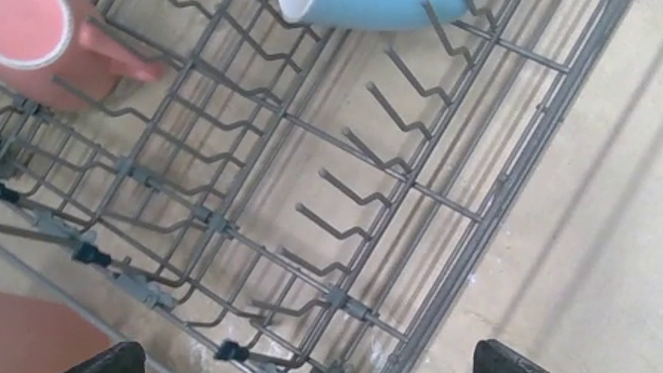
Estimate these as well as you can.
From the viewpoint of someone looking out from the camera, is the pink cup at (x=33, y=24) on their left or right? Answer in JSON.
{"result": "left"}
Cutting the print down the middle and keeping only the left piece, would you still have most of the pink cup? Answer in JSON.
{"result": "yes"}
